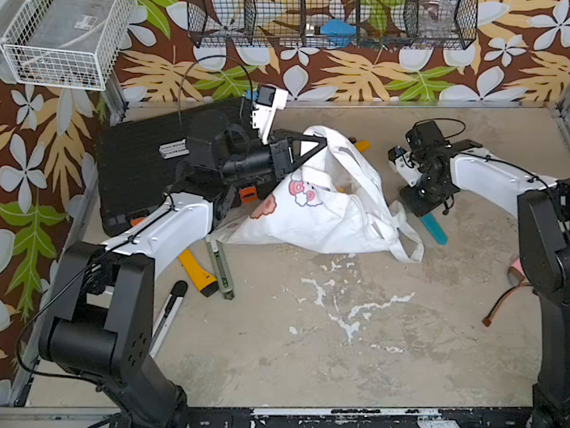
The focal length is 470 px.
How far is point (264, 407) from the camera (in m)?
0.792
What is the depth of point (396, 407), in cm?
79.0
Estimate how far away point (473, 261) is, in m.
0.958
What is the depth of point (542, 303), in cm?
60.3
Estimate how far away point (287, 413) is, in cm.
78.9
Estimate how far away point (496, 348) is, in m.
0.851
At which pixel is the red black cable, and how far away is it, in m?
(504, 295), 0.910 m
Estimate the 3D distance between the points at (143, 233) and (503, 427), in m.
0.663
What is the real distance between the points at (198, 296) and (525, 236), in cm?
61.2
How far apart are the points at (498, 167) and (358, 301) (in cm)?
39.6
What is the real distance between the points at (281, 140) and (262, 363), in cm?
41.4
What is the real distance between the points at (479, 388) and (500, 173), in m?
0.407
